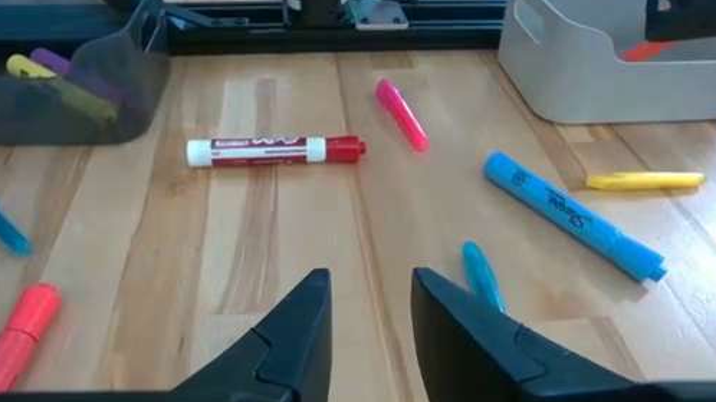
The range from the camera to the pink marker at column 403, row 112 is 366 millimeters.
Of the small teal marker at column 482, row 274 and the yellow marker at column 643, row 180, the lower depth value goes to the small teal marker.
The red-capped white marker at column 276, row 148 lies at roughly 316 millimeters from the camera.
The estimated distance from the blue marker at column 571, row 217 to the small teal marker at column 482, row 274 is 76 millimeters.
